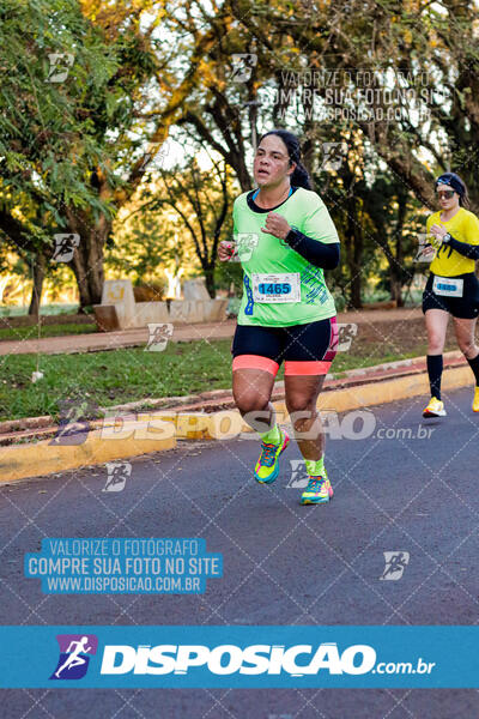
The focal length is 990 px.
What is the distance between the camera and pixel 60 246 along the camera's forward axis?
13891 millimetres

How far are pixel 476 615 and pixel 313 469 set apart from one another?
196 cm

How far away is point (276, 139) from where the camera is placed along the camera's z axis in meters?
5.05

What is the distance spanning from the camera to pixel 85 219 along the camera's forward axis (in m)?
22.2

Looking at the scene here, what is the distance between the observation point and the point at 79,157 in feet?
30.0

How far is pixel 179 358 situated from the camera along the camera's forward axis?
41.4ft

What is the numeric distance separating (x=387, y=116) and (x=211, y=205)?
19.6 metres

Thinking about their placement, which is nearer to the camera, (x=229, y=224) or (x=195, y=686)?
(x=195, y=686)

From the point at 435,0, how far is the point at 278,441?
11.5 metres

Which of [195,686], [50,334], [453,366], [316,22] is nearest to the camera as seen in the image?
[195,686]

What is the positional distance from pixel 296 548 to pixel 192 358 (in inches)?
323

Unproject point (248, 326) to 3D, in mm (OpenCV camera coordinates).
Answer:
(47, -172, 5195)

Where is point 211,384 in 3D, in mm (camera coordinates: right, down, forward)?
(-283, 247, 9977)

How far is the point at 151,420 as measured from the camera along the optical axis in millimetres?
7648

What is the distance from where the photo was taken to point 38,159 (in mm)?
9469

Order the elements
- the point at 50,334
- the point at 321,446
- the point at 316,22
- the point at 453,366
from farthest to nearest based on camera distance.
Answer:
the point at 50,334
the point at 316,22
the point at 453,366
the point at 321,446

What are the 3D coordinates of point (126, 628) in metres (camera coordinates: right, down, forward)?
(-0.40, 0.94, 3.47)

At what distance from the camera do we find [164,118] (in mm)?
22000

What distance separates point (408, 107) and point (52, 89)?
28.7ft

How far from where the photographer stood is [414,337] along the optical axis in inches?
640

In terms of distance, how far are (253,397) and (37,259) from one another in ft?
94.3

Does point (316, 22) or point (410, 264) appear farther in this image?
point (410, 264)
